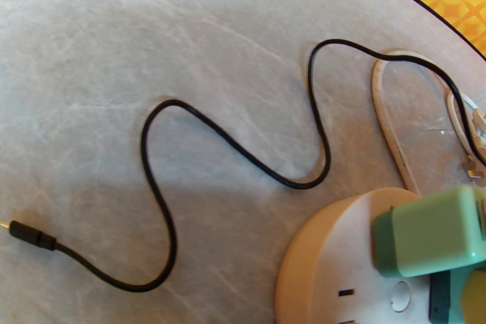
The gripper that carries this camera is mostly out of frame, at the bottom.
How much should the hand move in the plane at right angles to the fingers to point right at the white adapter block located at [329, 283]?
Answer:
2.9 centimetres to the right and 1.0 centimetres up
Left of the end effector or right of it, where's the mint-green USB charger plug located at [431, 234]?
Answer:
right
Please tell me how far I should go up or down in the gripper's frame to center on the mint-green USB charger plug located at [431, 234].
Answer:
3.5 centimetres up
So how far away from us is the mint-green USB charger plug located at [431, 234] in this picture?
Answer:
7.8 centimetres
